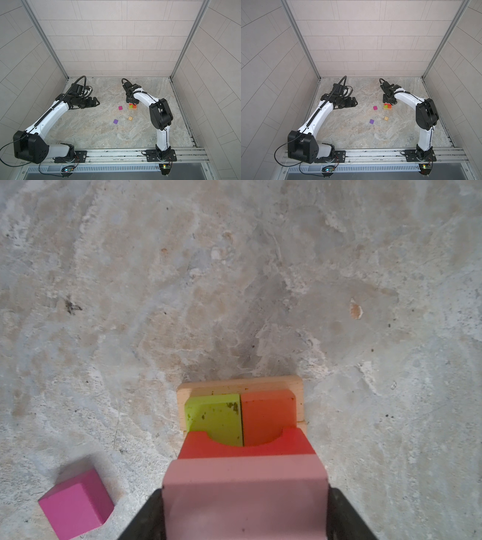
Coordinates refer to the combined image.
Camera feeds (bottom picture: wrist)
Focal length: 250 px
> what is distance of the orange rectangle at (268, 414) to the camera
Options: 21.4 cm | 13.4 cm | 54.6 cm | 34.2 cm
13.4 cm
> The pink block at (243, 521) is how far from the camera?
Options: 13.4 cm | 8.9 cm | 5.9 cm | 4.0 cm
8.9 cm
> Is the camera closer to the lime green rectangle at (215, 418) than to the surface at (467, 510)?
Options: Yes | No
Yes
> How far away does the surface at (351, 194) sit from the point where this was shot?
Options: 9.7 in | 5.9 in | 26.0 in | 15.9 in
5.9 in
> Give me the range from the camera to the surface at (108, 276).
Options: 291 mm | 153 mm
153 mm
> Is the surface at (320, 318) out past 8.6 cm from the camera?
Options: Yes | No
Yes
